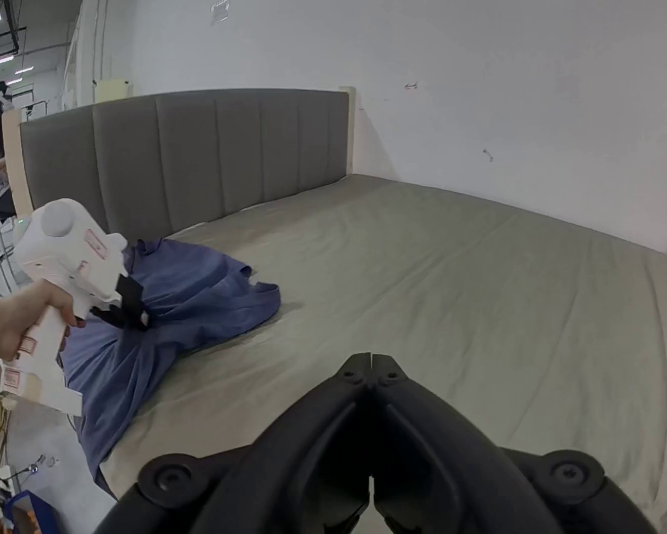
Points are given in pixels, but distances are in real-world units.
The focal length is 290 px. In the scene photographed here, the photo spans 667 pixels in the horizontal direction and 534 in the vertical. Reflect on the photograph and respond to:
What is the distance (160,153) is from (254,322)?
483mm

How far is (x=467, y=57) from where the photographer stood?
0.761 metres

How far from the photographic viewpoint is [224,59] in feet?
4.878

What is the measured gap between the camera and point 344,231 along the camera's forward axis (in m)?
0.696

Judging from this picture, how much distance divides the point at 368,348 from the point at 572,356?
1.006ft

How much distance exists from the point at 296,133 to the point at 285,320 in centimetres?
71.5

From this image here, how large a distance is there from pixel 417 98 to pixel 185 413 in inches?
45.70

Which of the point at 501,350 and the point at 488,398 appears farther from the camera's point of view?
the point at 501,350

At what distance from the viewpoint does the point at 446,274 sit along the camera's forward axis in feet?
1.701

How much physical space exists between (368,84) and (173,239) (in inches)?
37.76

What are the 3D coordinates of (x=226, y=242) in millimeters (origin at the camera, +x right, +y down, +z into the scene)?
(-249, -52, 644)

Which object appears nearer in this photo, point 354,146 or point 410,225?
point 410,225

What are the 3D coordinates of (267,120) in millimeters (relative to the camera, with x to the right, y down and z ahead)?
(-210, -439, 789)

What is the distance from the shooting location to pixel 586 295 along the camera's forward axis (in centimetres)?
42.8

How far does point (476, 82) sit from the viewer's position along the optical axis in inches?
31.01

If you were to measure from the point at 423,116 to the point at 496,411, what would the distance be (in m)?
1.036

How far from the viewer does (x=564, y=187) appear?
750mm

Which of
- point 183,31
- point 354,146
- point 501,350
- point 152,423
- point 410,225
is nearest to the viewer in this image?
point 152,423

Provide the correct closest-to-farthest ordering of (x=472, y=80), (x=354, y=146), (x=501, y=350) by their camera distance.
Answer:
1. (x=501, y=350)
2. (x=472, y=80)
3. (x=354, y=146)

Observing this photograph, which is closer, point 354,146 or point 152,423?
point 152,423

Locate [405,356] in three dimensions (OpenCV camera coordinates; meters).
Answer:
(0.091, 0.118, 0.358)

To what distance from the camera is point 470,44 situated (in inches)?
28.65

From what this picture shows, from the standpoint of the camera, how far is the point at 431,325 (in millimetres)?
404
